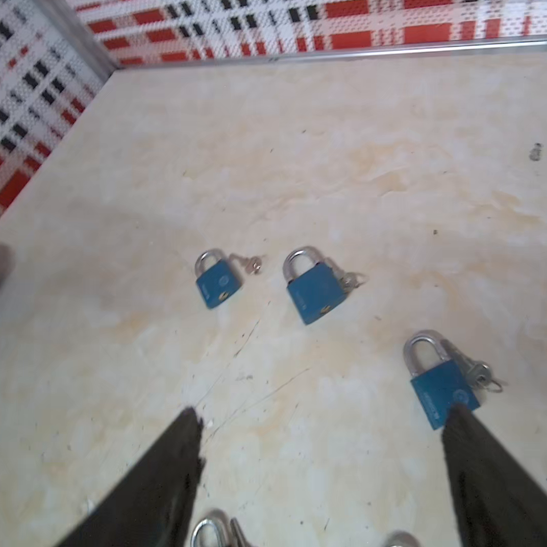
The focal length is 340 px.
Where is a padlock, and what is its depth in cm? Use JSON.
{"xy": [442, 387], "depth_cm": 25.1}
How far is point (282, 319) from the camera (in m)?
0.33
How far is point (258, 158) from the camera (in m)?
0.45
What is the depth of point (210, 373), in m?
0.32
